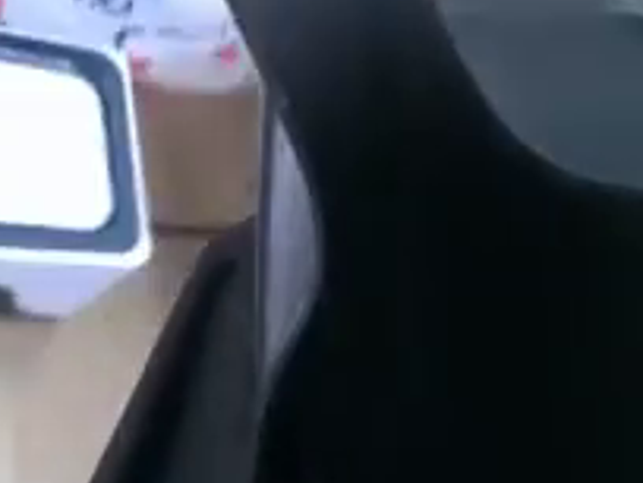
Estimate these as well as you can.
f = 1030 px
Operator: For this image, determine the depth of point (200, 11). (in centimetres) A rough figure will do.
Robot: 43 centimeters
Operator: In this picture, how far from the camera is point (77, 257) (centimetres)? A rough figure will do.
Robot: 37 centimeters
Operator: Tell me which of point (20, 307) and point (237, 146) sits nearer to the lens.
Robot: point (20, 307)
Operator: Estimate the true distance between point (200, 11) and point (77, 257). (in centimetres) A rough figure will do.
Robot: 12 centimeters
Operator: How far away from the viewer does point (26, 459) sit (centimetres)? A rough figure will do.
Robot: 40 centimeters
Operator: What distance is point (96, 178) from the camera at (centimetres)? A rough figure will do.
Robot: 39 centimeters
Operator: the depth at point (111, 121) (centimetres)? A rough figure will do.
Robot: 41 centimeters
